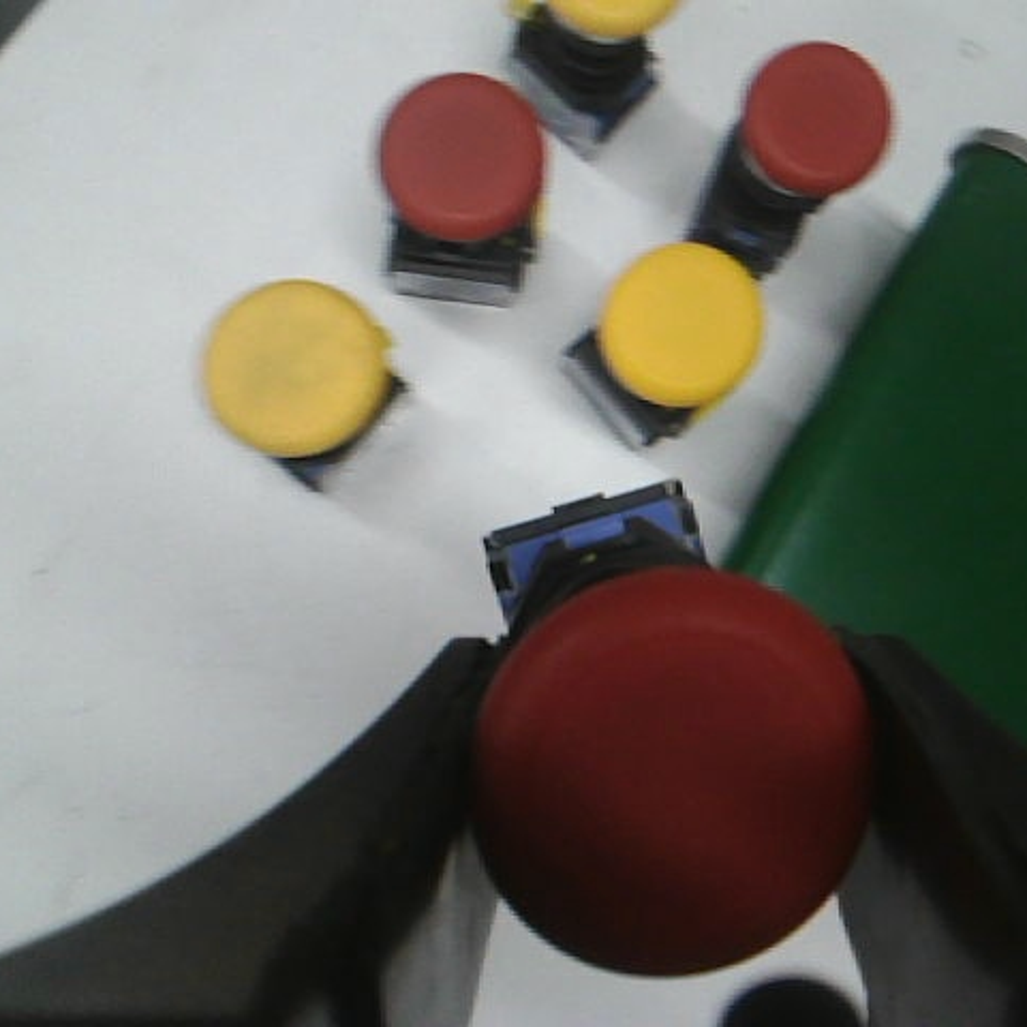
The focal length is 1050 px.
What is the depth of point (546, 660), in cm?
9.7
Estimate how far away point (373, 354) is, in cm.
22.7
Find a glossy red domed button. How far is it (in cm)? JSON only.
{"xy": [463, 155], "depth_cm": 23.3}
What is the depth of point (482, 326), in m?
0.304
